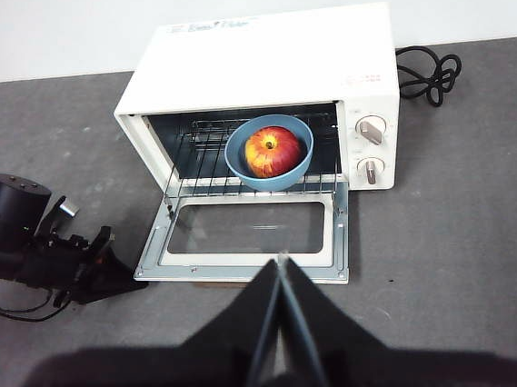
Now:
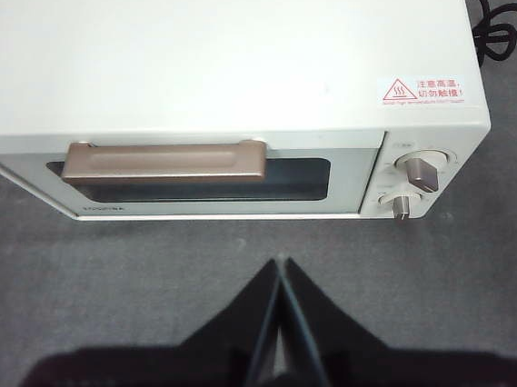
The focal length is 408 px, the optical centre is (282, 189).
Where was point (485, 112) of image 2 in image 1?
[395, 87]
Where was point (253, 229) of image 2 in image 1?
[279, 204]
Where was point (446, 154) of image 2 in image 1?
[383, 119]
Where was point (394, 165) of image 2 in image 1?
[355, 130]
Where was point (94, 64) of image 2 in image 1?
[191, 79]
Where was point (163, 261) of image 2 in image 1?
[217, 223]
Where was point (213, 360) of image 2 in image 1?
on the gripper
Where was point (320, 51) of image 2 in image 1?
[308, 66]
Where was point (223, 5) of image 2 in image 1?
[259, 50]
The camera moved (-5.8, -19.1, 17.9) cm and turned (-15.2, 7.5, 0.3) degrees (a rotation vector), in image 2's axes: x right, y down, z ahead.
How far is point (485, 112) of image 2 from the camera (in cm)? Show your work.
In image 1: (395, 87)
Lens distortion: small
Without the rotation = (395, 87) rotated by (15.2, -7.5, -0.3) degrees = (347, -35)
Shift in y = -35 - 112 = -147 px
Pixels from centre = -35 - 189 = -224 px
Depth = (focal length * move down - pixels from centre * move ahead) / shift = (408 * (-19.1) - (-224) * 17.9) / (-147) = (-7792.8 - (-4009.6)) / (-147) = -3783.2 / (-147) = 25.7 cm
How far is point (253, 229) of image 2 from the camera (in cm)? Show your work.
In image 1: (279, 204)
Lens distortion: small
Without the rotation = (279, 204) rotated by (15.2, -7.5, -0.3) degrees = (224, 94)
Shift in y = 94 - 229 = -135 px
Pixels from centre = 94 - 189 = -95 px
Depth = (focal length * move down - pixels from centre * move ahead) / shift = (408 * (-19.1) - (-95) * 17.9) / (-135) = (-7792.8 - (-1700.5)) / (-135) = -6092.3 / (-135) = 45.1 cm
